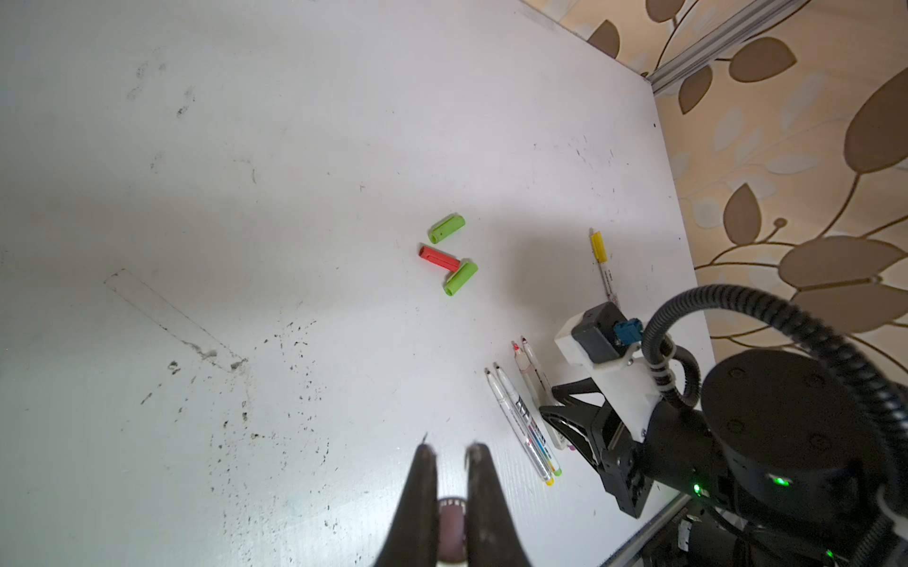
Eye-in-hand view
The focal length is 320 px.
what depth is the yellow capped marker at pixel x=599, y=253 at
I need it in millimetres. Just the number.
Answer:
434
